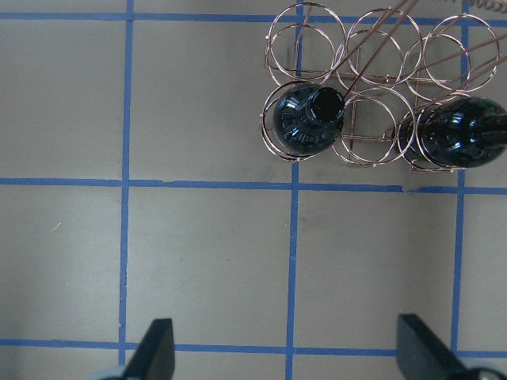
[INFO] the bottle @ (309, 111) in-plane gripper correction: 2.8 cm right, 10.7 cm up.
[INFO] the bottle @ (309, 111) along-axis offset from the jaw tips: 12.4 cm.
